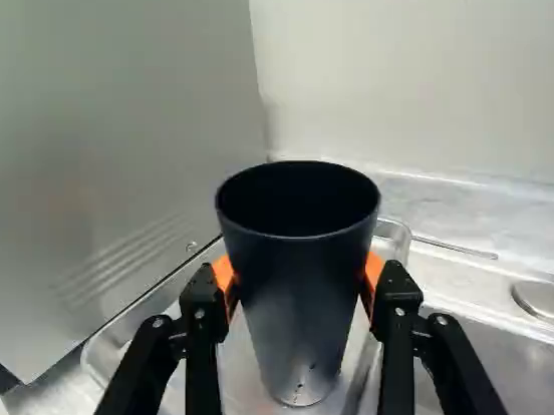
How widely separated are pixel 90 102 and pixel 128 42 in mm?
60

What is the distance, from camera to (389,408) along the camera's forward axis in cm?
7.9

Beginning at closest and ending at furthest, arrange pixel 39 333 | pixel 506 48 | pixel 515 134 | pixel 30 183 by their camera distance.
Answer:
pixel 30 183
pixel 39 333
pixel 506 48
pixel 515 134

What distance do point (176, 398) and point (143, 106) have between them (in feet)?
0.82

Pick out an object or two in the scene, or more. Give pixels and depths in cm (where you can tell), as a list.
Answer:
- dark cup (295, 301)
- shiny tray (245, 380): 20.9 cm

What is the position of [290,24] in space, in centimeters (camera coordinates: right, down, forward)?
(2.0, -26.4, 33.9)

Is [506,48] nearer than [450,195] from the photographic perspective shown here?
Yes

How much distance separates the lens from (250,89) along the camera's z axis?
1.090ft

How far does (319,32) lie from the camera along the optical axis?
32.3 cm

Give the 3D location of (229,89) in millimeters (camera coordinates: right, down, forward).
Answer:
(-59, -147, 302)

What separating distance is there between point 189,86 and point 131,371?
0.25m

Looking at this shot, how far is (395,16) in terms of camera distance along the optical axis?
27.1 cm

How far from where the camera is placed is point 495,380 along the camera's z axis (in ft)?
0.62

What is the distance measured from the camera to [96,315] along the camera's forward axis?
23.2 centimetres

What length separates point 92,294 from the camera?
0.23 metres

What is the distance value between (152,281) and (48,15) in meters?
0.23

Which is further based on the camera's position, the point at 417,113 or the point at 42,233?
the point at 417,113

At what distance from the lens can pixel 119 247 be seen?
0.775 ft
